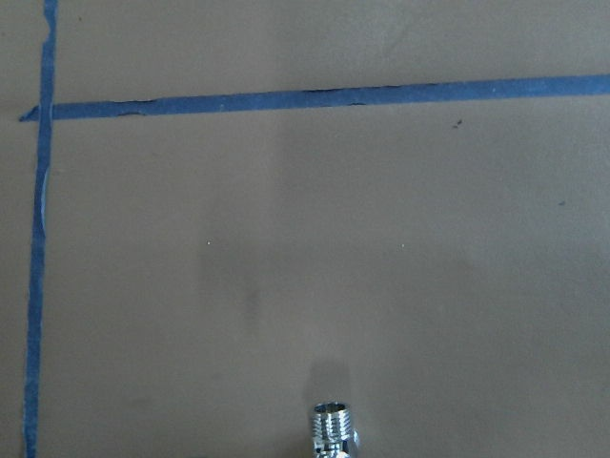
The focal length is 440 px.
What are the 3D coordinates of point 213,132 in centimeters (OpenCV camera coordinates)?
(-5.3, -5.5, 25.2)

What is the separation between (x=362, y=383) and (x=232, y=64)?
0.626 ft

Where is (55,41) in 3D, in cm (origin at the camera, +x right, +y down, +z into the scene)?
(-15.5, -11.5, 27.2)

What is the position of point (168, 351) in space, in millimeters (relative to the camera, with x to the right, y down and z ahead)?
(-78, 70, 250)

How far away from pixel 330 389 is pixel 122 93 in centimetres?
20.8

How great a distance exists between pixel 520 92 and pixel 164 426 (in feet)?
0.866

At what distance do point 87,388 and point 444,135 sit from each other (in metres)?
0.247

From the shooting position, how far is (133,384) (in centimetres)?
25.2

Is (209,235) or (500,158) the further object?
(209,235)

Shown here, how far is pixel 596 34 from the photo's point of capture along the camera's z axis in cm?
22.3

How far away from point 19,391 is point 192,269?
13.1 cm

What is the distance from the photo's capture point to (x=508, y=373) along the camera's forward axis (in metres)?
0.221

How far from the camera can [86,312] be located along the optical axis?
259 mm

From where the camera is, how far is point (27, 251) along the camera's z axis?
267mm

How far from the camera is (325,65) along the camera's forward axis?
0.244m

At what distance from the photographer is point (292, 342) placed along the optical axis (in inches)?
9.40

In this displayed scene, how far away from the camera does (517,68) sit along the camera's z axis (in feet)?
0.750

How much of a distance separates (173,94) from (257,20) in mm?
65

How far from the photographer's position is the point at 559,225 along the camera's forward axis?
22.1 centimetres
